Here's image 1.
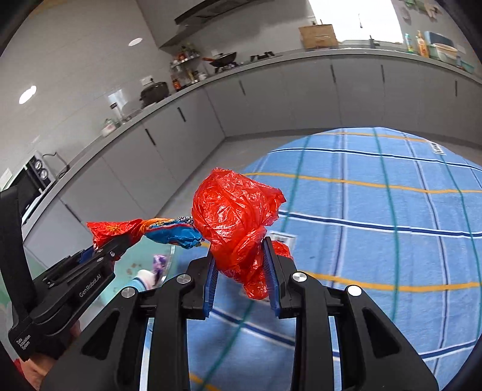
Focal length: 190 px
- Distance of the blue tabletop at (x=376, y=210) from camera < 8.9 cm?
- no
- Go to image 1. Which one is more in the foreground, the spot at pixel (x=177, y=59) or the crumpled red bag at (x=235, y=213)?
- the crumpled red bag at (x=235, y=213)
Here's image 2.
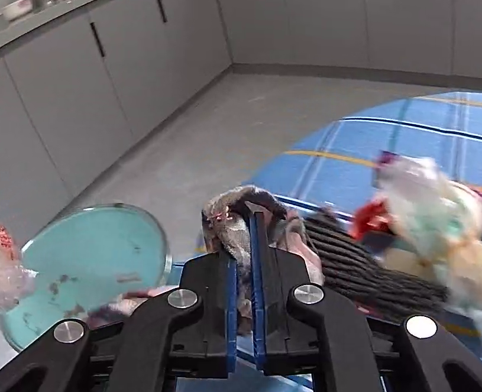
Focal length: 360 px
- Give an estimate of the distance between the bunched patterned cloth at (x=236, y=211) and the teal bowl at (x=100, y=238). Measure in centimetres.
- 39.6 cm
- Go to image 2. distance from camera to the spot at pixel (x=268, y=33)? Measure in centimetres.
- 180.8 cm
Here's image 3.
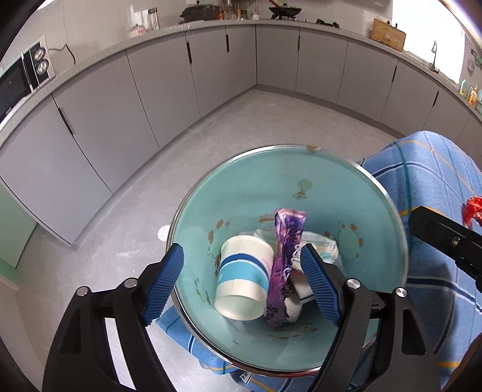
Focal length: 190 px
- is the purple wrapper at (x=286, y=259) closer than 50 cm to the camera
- yes
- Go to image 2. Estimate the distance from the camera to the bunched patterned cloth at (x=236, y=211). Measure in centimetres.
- 12.0 cm
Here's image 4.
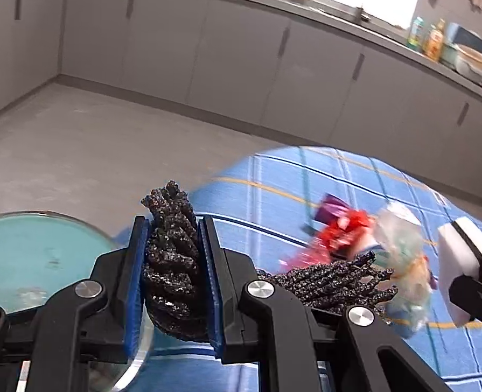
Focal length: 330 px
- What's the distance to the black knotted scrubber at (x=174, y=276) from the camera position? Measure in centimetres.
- 9.7 cm
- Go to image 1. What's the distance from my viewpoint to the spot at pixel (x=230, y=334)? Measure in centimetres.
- 15.2 cm
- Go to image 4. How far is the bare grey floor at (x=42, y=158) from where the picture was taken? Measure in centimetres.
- 121.7 cm
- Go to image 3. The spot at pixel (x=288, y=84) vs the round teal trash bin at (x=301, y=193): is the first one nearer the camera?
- no
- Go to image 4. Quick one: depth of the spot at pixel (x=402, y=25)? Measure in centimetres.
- 195.1 cm
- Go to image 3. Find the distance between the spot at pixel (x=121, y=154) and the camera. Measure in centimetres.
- 81.4 cm
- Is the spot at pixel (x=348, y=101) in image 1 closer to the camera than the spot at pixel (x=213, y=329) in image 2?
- no
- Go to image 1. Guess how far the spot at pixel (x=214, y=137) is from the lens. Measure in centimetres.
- 188.5 cm
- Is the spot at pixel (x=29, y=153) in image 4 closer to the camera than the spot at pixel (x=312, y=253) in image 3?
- no
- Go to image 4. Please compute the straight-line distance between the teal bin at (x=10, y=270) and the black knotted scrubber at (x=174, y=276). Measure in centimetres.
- 33.0 cm
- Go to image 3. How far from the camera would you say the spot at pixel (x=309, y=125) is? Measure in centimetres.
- 127.9 cm
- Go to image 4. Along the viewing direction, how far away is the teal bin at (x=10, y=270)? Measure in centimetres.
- 31.1 cm
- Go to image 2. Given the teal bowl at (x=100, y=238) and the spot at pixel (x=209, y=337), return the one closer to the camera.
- the spot at pixel (x=209, y=337)
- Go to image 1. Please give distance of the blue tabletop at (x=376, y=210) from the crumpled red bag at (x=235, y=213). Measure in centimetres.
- 21.3 cm
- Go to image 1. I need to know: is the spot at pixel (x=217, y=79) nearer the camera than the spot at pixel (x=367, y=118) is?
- no
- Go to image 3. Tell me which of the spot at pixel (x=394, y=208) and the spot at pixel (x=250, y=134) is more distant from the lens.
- the spot at pixel (x=250, y=134)
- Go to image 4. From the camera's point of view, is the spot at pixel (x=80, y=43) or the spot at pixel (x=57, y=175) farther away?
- the spot at pixel (x=80, y=43)
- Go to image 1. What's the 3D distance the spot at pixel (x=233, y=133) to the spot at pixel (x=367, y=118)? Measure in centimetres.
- 138.6 cm
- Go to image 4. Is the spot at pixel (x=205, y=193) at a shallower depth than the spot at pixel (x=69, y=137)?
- yes
